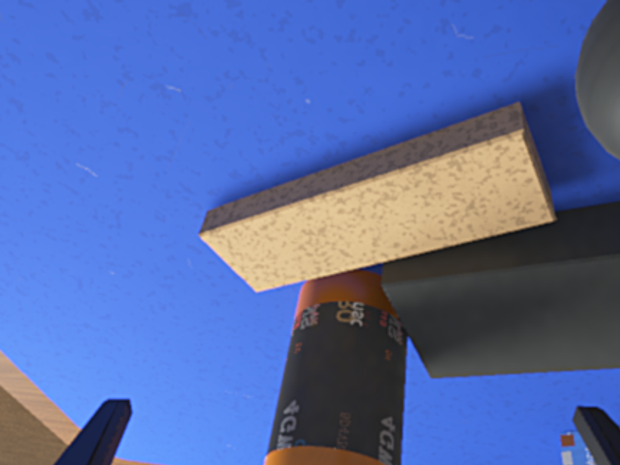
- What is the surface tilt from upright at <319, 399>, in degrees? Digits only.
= 0
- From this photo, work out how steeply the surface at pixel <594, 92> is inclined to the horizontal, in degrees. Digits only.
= 68
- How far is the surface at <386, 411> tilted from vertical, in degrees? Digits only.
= 0
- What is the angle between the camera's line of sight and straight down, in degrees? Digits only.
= 49
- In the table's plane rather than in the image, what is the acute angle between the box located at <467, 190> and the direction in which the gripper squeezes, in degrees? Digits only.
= 32
